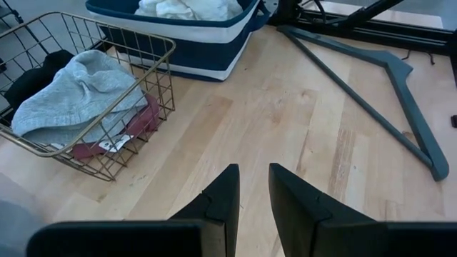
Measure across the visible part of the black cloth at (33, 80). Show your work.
Real size ≈ 12.1 cm
Opposite edges: (10, 104), (64, 50)
Apparent size = √((64 - 10)² + (104 - 50)²) = 76 px
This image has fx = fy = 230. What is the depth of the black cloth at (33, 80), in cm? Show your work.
Distance from the camera = focal length × real size / apparent size = 230 × 12.1 / 76 = 36.6 cm
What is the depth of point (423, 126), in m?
0.36
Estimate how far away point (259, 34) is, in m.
0.57
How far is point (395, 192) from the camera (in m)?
0.31
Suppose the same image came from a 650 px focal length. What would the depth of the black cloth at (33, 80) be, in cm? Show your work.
Distance from the camera = focal length × real size / apparent size = 650 × 12.1 / 76 = 103.5 cm
